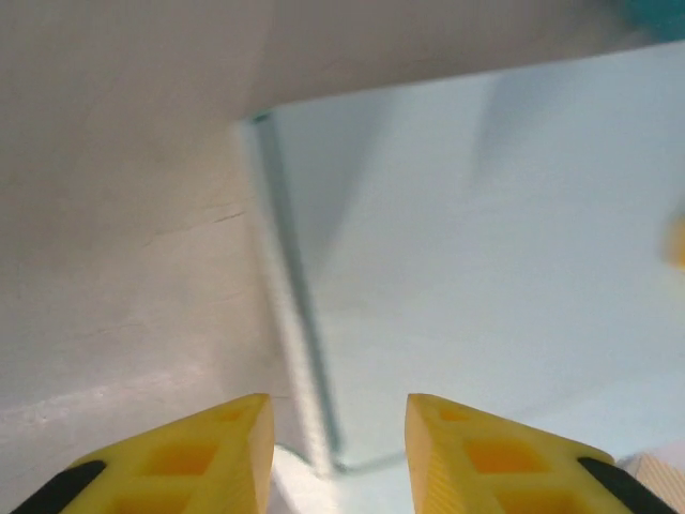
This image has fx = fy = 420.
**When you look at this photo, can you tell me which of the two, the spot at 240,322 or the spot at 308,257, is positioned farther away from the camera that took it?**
the spot at 240,322

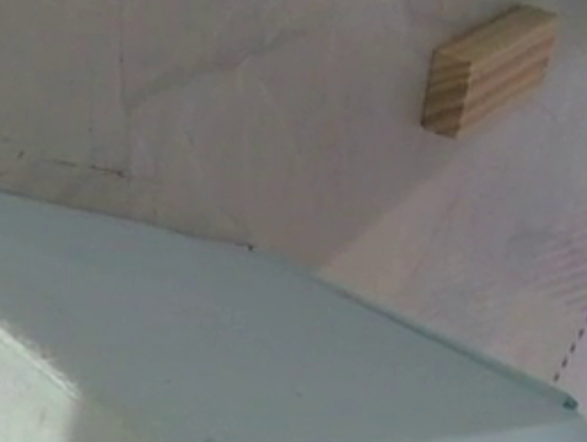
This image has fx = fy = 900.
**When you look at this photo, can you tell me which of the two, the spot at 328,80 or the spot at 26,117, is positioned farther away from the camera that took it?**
the spot at 328,80

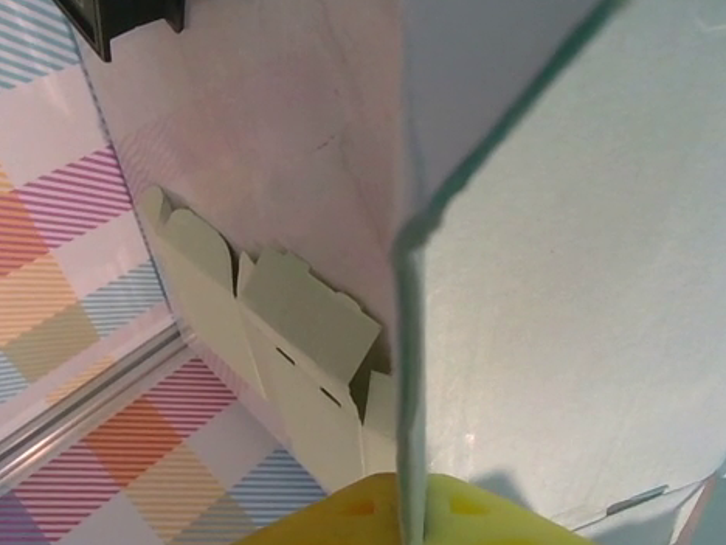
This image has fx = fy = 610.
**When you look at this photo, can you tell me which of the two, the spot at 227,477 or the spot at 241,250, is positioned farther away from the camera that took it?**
the spot at 227,477

